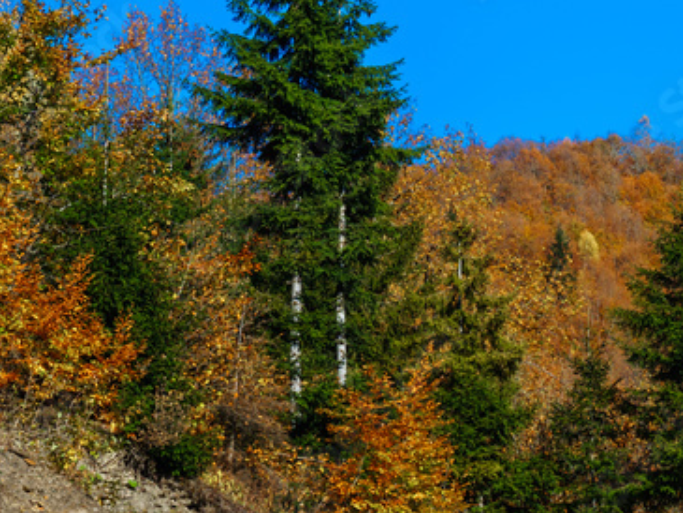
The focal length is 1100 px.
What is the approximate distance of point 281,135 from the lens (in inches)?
1016

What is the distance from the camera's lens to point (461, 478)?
25.4 meters

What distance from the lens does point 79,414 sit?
19.8m

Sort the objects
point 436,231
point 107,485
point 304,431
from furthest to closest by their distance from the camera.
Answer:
1. point 436,231
2. point 304,431
3. point 107,485

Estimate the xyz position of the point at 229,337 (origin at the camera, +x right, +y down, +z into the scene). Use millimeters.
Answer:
(-2463, 1800, 25234)

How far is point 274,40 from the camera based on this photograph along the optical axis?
26358mm

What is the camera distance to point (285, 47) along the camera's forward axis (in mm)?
26484

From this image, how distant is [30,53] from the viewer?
24.6 metres

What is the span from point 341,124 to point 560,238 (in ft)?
133

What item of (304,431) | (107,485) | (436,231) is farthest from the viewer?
(436,231)

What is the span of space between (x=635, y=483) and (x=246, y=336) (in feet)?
33.9

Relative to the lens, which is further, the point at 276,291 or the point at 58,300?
the point at 276,291

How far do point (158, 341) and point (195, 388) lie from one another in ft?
4.06

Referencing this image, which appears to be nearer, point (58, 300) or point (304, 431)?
point (58, 300)

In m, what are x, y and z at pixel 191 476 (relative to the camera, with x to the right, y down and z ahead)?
(-2.68, 3.99, 20.75)

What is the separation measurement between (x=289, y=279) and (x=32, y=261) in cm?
619

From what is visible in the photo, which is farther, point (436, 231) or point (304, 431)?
point (436, 231)

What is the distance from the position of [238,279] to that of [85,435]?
666 centimetres

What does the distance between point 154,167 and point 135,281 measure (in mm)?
4916

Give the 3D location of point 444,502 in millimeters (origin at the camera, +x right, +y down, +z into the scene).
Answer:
(2144, 4986, 22599)

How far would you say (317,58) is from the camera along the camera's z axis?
2585 centimetres

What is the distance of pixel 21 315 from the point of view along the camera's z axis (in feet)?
62.4

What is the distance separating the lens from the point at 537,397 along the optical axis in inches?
1372
